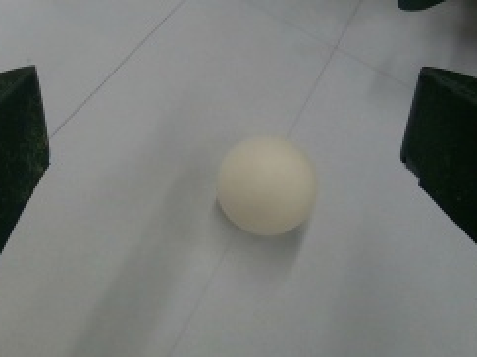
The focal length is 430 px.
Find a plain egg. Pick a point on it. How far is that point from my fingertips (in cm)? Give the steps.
Where the fingertips would meet: at (216, 107), depth ≈ 10.8 cm
Plain egg: at (267, 187), depth ≈ 15.8 cm
Forward = object depth − fingertip depth = 15.8 − 10.8 = 5.0 cm
Right of the fingertips ≈ 2.1 cm
Down from the fingertips ≈ 2.7 cm
Distance = √(forward² + right² + down²) = √(5.0² + 2.1² + 2.7²) = 6.1 cm
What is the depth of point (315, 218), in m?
0.192
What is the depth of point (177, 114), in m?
0.210
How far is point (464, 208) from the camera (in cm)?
8.1
